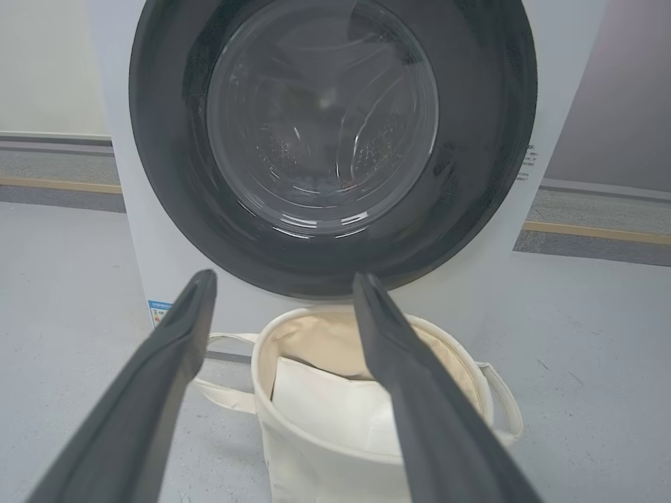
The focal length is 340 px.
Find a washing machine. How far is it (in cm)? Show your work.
Position in the image: (336, 126)
Endpoints: (119, 171), (543, 171)
Size in pixels = 543 - 119 = 424 px
True size ≈ 59.9 cm
Distance from the camera = focal length * true size / size in pixels = 340 * 59.9 / 424 = 48.0 cm
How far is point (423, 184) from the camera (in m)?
0.450
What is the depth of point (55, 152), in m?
1.619
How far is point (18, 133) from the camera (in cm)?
163.8
